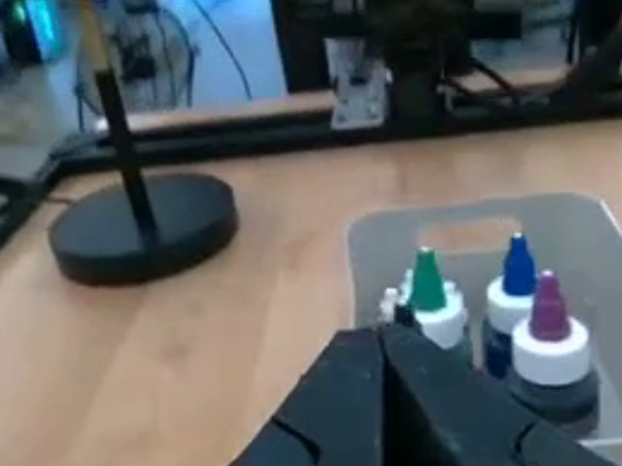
nearer of the spot at (x=34, y=152) and the spot at (x=238, y=159) = the spot at (x=238, y=159)
the spot at (x=426, y=414) camera distance = 7.9 centimeters
nearer of the spot at (x=226, y=181) and the spot at (x=618, y=171) = the spot at (x=618, y=171)
